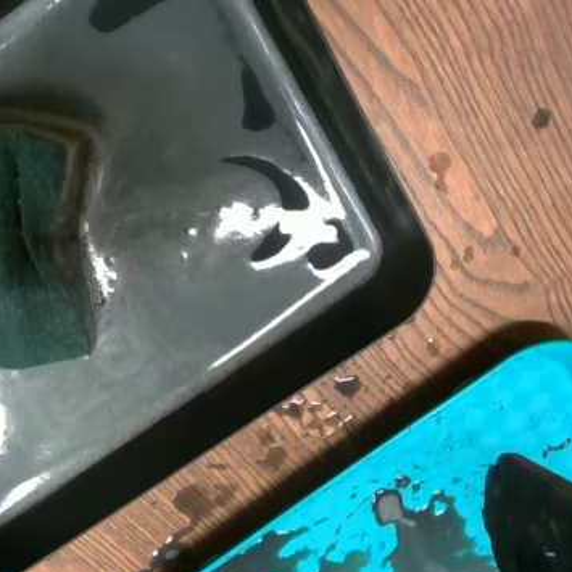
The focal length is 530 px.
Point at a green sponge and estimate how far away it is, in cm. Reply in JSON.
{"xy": [7, 166], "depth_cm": 17.8}
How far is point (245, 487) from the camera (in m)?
0.28
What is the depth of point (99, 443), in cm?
25.3
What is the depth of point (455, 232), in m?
0.25
